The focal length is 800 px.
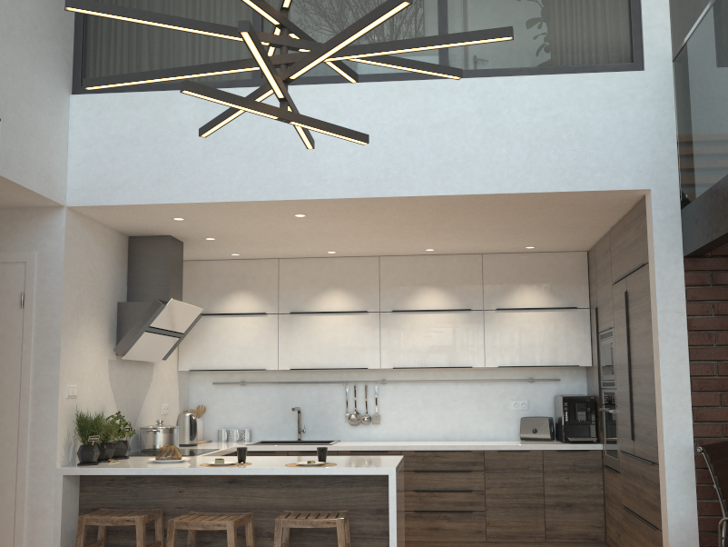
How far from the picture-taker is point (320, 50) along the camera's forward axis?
77.2 inches

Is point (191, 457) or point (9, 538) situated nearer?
point (9, 538)

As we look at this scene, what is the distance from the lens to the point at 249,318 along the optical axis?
22.4ft

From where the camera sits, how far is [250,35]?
1733 millimetres

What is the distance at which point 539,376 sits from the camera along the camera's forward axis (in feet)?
22.4

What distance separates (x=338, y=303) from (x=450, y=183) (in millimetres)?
2333

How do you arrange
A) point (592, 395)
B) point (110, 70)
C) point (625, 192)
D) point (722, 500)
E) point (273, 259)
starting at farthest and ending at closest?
1. point (273, 259)
2. point (592, 395)
3. point (110, 70)
4. point (625, 192)
5. point (722, 500)

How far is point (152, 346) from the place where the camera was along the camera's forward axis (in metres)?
5.85

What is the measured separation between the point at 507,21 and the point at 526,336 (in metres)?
2.70

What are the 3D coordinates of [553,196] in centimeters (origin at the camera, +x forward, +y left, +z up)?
(473, -111, 45)

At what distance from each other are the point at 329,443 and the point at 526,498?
5.25ft

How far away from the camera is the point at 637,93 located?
4646 millimetres

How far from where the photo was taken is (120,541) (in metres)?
4.81

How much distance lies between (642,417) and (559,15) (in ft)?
8.07

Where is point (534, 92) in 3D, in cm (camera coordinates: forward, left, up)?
(471, -99, 106)

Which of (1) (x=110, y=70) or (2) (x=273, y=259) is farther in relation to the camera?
(2) (x=273, y=259)

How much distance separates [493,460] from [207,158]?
318 cm

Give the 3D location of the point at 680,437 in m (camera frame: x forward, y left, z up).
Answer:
(4.35, -1.73, -0.90)

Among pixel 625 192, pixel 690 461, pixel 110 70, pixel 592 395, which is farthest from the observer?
pixel 592 395

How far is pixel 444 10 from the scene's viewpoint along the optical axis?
4857 mm

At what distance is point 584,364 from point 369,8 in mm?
3310

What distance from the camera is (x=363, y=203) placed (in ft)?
15.9

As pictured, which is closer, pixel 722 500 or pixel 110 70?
pixel 722 500
